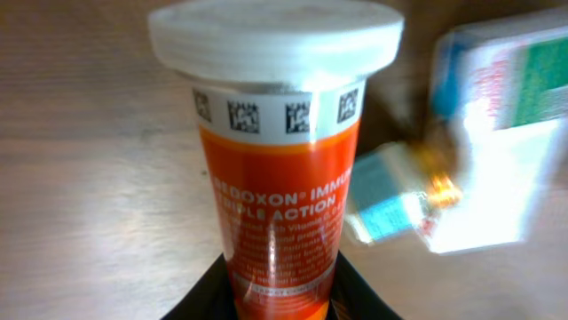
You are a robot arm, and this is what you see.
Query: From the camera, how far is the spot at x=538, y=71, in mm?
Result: 109 mm.
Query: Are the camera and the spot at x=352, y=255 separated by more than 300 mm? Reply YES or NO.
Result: NO.
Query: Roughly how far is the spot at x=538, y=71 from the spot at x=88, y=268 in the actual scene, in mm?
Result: 263 mm.
